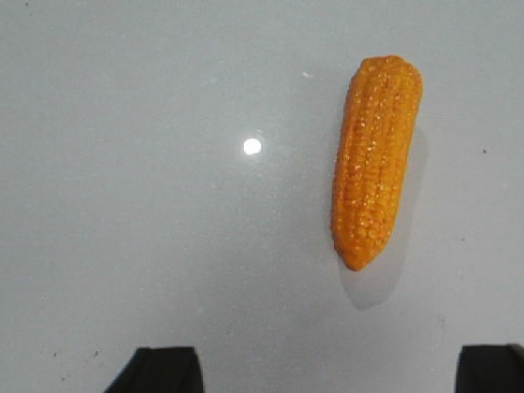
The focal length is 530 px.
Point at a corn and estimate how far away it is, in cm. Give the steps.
Position in the image: (386, 91)
Opposite edges: (349, 267), (392, 56)
Apparent size = sqrt((392 - 349)^2 + (267 - 56)^2) = 215 px
True size: about 13.4 cm
Depth = focal length * true size / apparent size = 530 * 13.4 / 215 = 33.0 cm
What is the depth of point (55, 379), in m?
0.30
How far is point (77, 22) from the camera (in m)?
0.40
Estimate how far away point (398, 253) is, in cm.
32.7
